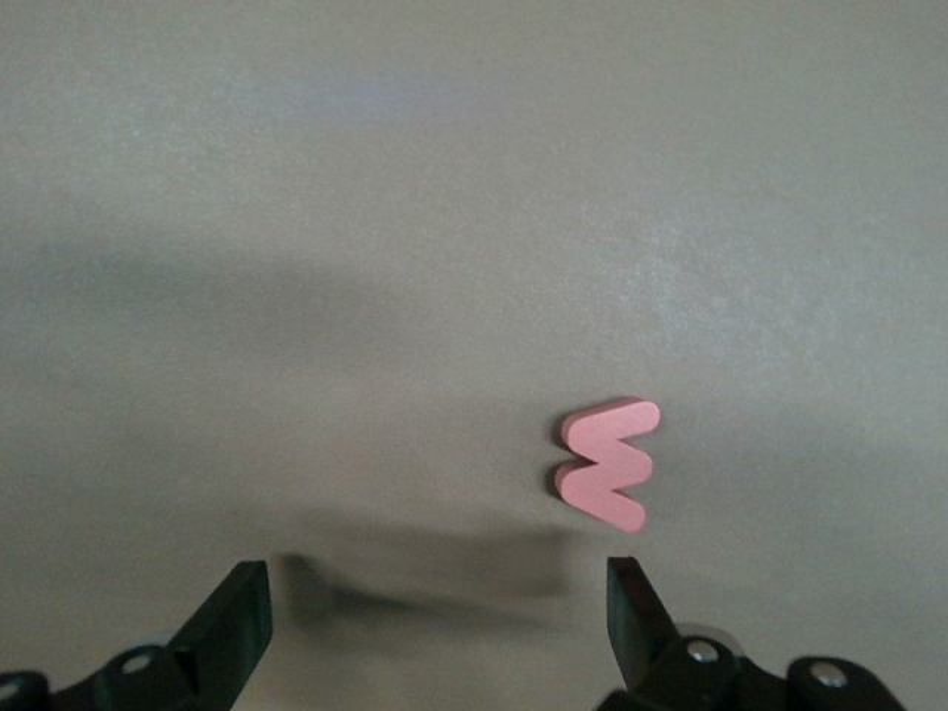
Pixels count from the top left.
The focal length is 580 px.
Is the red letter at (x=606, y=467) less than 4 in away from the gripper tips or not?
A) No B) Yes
B
